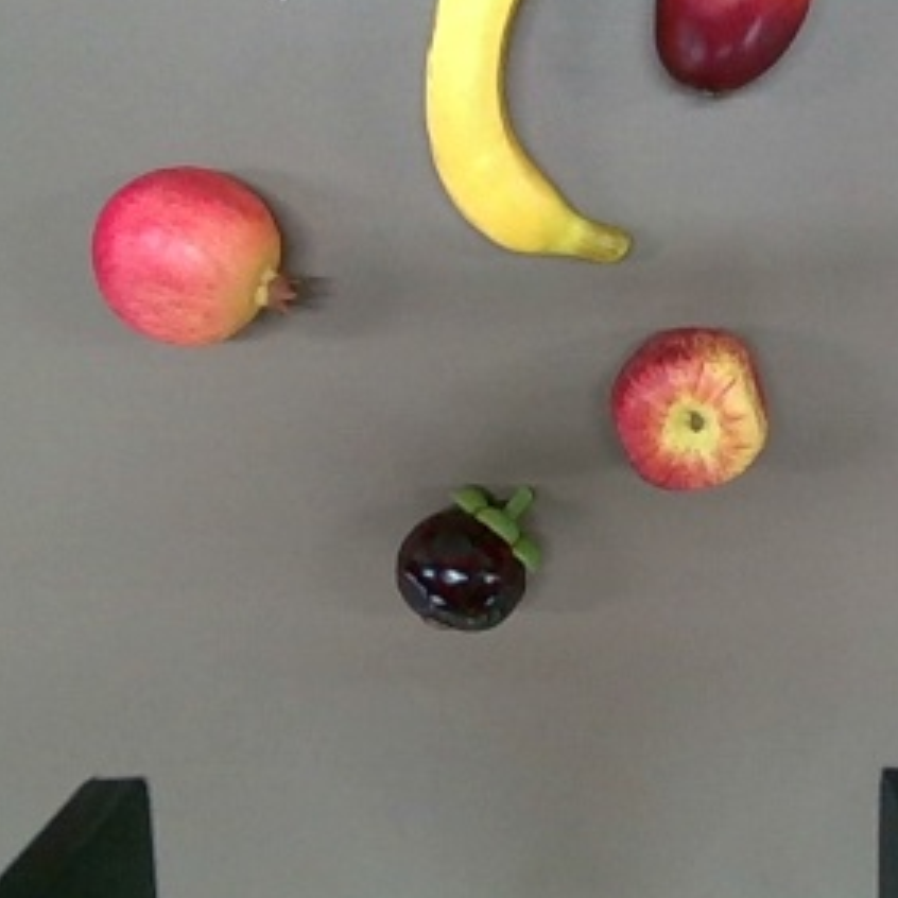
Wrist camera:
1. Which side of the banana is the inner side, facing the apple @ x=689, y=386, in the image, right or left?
Right.
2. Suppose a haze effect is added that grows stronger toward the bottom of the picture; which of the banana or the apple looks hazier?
The apple.
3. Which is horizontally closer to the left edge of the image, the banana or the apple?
The banana.
